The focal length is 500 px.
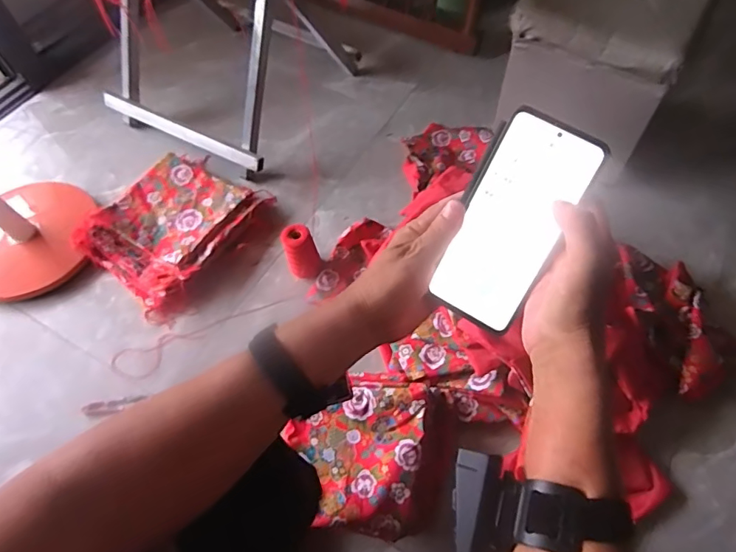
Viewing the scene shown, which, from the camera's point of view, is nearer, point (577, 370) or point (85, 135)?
point (577, 370)

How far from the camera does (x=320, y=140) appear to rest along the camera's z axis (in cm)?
118.5

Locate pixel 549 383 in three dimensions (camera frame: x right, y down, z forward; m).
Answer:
(0.116, 0.068, 0.308)

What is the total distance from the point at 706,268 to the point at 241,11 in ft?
4.304

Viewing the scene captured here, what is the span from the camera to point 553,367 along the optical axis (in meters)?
0.308

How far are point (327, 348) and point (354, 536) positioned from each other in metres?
0.557

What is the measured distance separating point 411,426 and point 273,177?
25.30 inches

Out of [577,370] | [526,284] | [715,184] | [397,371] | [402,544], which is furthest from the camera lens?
[715,184]

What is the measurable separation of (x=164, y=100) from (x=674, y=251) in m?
1.229

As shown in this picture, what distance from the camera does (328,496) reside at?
2.428 ft

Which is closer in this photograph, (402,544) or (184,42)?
(402,544)

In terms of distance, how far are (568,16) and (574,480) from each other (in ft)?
2.816

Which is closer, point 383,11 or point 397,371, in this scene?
point 397,371

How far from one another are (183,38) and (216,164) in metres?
0.476

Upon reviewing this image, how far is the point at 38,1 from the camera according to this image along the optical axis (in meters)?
1.355

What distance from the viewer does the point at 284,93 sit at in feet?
4.186

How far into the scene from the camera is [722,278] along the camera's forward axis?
96.3 centimetres

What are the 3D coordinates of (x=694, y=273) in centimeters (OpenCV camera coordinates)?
(67.3, -0.5, 97.4)

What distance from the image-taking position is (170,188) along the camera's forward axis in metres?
1.083

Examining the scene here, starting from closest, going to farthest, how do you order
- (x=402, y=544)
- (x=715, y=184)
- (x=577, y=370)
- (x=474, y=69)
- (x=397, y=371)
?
1. (x=577, y=370)
2. (x=402, y=544)
3. (x=397, y=371)
4. (x=715, y=184)
5. (x=474, y=69)

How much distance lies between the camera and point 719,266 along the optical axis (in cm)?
97.3

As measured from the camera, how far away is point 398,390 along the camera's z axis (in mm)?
799

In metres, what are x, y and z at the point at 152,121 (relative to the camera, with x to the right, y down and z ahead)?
(-0.473, -0.343, 1.164)
